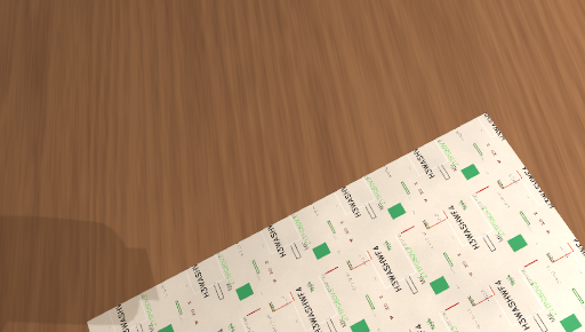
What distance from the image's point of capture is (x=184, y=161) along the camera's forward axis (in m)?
0.371

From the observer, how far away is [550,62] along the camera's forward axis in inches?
13.03

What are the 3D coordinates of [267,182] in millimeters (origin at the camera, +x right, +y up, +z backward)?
(-16, -12, -348)

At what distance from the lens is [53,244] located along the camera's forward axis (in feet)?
1.213

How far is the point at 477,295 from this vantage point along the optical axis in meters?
0.282

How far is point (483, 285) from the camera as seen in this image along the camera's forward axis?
0.929 ft

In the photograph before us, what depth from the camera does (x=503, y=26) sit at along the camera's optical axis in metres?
0.351

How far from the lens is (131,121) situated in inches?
15.60

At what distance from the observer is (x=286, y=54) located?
0.388m

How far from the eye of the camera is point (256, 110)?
374 millimetres
